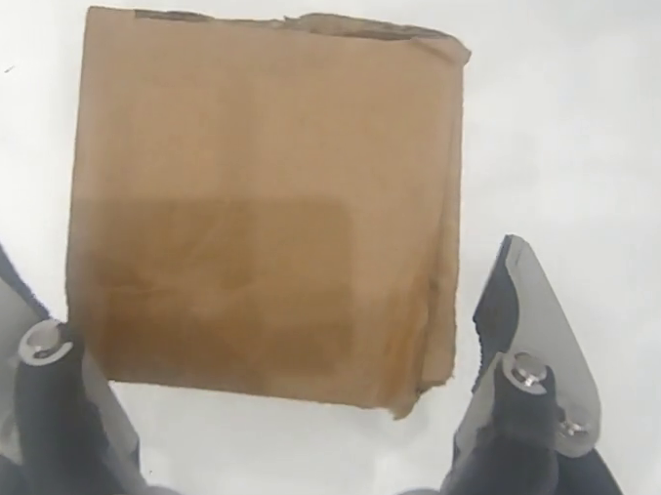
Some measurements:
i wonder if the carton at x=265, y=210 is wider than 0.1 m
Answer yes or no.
No
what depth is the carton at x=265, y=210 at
Its depth is about 98 mm.
